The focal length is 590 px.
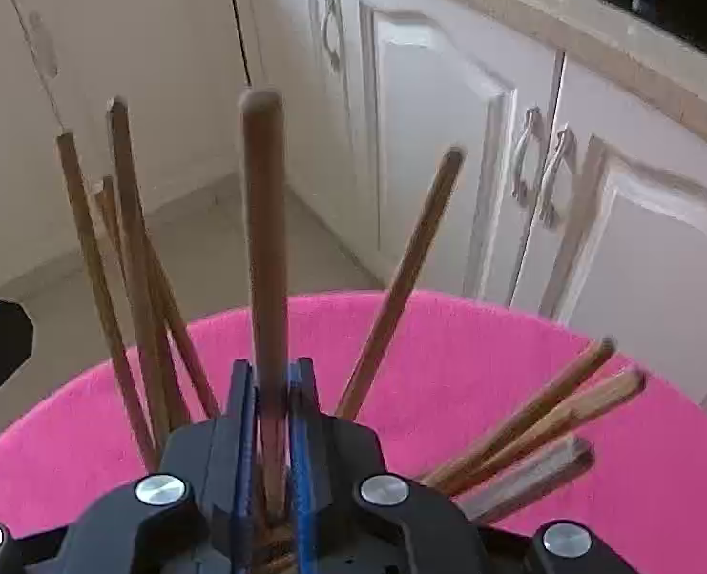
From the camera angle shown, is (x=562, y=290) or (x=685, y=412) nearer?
(x=685, y=412)

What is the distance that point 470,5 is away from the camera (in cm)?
58.0

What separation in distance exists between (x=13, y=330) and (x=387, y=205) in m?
0.931

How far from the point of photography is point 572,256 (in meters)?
0.669

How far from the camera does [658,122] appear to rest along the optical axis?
46.5 centimetres

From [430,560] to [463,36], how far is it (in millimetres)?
659

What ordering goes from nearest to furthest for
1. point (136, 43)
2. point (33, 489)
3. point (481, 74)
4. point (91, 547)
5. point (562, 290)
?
1. point (91, 547)
2. point (33, 489)
3. point (481, 74)
4. point (562, 290)
5. point (136, 43)

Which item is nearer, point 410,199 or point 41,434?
point 41,434

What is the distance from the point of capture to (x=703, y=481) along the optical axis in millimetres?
302

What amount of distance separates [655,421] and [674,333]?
11.50 inches

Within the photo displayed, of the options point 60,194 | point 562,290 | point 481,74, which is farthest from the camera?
point 60,194

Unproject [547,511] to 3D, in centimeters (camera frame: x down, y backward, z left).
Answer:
(12.7, -30.3, -11.1)

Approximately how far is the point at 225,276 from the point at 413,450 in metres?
1.046

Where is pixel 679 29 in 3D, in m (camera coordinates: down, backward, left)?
(-0.237, -0.471, -0.329)

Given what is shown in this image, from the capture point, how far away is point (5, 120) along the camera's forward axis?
964 millimetres

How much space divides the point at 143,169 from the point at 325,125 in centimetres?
46.1

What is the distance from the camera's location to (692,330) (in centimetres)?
54.8

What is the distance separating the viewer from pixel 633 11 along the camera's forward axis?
49.0 centimetres

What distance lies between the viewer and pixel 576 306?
707 mm

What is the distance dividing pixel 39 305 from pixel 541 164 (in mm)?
1165

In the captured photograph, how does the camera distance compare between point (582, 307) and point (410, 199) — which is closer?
point (582, 307)

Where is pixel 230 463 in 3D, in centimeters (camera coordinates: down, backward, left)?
(2.9, -9.0, 1.9)

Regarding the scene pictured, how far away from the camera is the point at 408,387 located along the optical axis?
35.7cm
